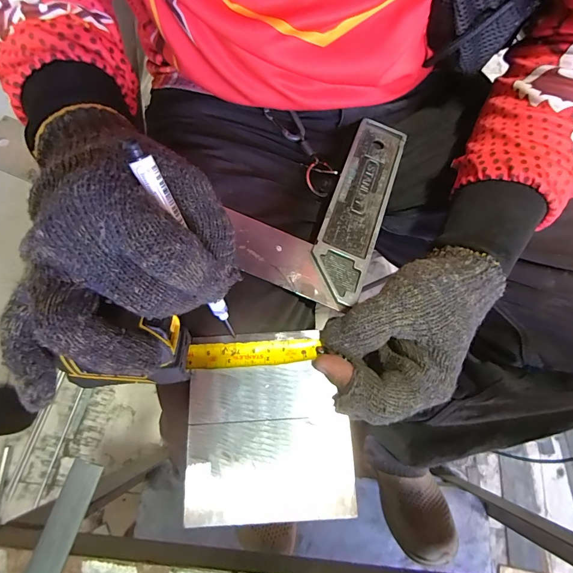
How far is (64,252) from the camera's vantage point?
6.51 inches

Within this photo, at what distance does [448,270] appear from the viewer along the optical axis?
0.234 metres

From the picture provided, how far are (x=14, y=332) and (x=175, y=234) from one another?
0.102m

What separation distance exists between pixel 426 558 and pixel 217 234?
571mm

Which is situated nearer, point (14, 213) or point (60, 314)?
point (60, 314)

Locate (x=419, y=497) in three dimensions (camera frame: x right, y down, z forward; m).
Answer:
(0.211, 0.337, 0.579)

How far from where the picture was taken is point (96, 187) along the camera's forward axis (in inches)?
6.20

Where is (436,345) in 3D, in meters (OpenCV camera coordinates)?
(0.091, 0.036, 0.222)

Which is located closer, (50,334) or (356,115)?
(50,334)

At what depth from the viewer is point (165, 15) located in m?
0.292

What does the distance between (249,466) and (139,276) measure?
134 mm

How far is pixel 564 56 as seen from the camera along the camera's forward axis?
0.864ft

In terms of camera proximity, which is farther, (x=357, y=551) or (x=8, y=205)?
(x=8, y=205)

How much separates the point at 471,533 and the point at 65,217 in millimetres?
785

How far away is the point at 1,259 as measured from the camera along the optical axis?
0.779 m

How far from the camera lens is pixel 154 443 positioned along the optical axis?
779 mm

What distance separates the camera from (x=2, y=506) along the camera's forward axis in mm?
738

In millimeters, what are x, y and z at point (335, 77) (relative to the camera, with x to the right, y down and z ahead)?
(37, -160, 276)

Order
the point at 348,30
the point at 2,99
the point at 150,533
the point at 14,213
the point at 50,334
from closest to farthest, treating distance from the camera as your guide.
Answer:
the point at 50,334, the point at 348,30, the point at 150,533, the point at 2,99, the point at 14,213

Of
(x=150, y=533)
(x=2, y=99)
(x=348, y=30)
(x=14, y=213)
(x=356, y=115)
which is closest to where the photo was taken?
(x=348, y=30)

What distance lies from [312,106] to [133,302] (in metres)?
0.232

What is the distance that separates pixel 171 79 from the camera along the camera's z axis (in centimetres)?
34.8

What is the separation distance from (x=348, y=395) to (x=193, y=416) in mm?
98
